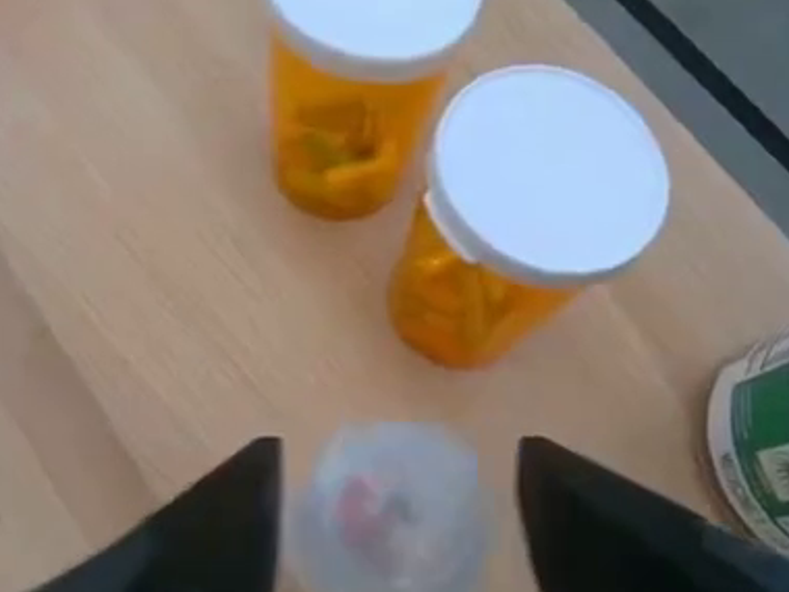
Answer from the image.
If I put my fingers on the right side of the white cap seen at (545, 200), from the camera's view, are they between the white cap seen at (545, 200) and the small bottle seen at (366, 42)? no
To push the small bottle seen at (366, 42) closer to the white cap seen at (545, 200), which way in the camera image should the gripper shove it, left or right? right
